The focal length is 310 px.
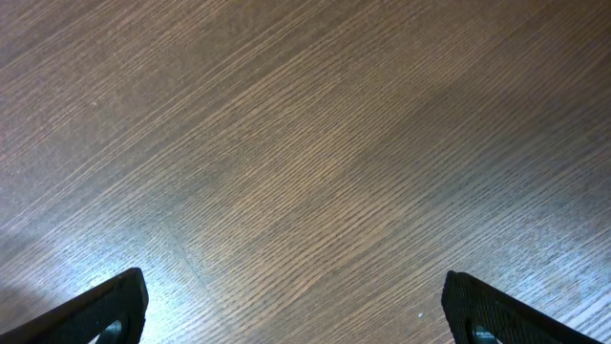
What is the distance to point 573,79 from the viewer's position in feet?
0.70

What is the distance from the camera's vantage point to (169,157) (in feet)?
0.74

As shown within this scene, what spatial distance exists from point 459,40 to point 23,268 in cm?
35.9

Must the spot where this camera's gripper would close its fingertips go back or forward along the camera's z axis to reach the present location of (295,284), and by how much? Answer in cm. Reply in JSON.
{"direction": "forward", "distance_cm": 12.1}

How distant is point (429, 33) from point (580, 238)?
0.570 feet

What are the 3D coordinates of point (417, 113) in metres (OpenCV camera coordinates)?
(0.081, -0.041, 0.218)

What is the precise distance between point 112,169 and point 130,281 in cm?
17.4

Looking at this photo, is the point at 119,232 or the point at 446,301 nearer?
the point at 446,301

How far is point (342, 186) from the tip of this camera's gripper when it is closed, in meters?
0.13

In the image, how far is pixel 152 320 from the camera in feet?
0.72

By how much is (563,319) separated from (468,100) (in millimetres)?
159

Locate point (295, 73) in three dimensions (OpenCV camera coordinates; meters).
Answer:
(-0.005, -0.071, 0.224)

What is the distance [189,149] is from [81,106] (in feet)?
0.30

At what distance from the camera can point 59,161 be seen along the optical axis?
0.23 m

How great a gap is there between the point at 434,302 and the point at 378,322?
0.04m

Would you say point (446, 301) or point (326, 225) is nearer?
point (446, 301)

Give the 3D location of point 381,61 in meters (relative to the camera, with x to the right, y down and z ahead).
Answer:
(0.056, -0.078, 0.221)

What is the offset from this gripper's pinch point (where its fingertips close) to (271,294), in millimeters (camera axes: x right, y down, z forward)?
(-22, 52, 122)

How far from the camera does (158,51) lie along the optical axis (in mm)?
231

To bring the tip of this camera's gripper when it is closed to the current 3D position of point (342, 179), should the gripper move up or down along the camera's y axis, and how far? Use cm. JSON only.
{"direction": "up", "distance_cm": 2.9}

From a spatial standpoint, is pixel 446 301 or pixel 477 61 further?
pixel 477 61

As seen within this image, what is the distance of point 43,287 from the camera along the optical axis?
0.742 ft

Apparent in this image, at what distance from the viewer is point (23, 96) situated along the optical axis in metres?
0.23

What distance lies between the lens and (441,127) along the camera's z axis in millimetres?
216

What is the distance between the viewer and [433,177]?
21.5cm
